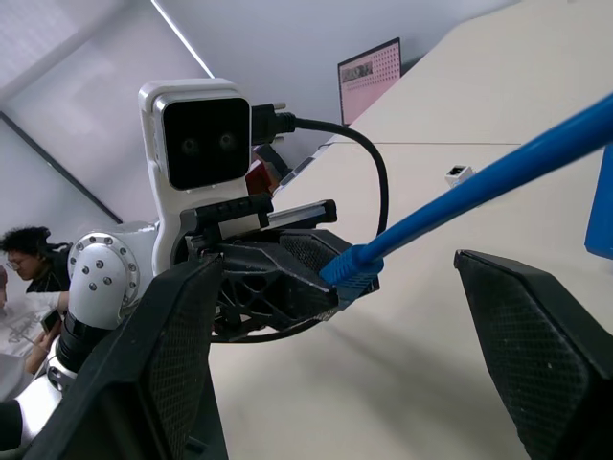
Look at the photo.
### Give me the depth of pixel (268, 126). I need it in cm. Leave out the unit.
19.1

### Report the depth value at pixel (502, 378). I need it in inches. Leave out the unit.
3.1

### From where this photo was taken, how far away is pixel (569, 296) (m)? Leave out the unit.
0.070

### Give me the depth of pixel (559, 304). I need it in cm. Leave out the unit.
6.7

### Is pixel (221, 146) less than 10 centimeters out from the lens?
No.

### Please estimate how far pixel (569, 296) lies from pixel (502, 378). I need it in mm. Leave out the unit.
22

